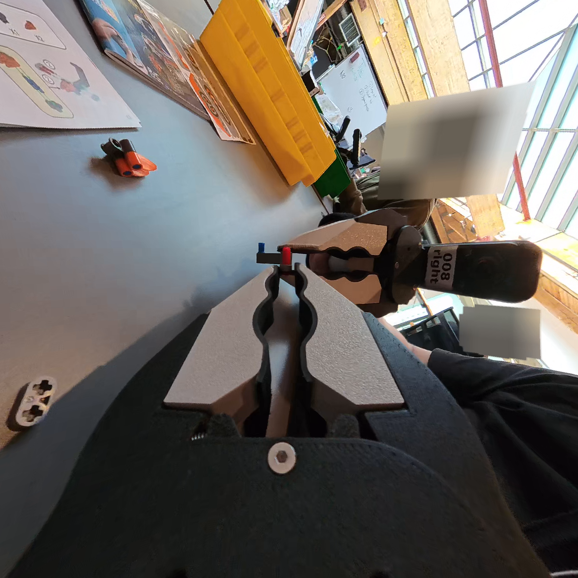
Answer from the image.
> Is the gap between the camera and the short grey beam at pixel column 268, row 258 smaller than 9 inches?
yes
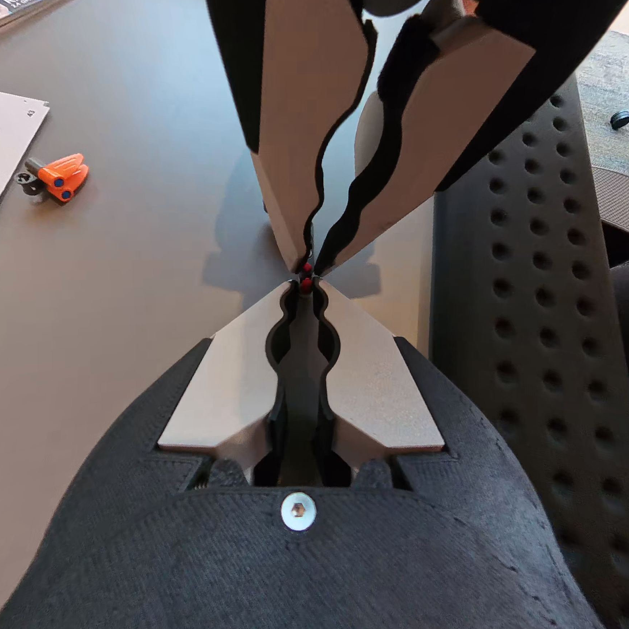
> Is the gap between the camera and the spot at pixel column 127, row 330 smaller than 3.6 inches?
no
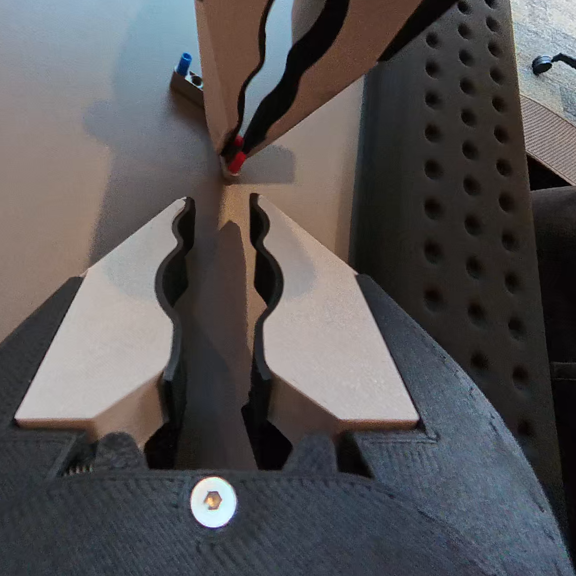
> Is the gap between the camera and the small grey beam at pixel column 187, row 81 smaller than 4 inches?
no
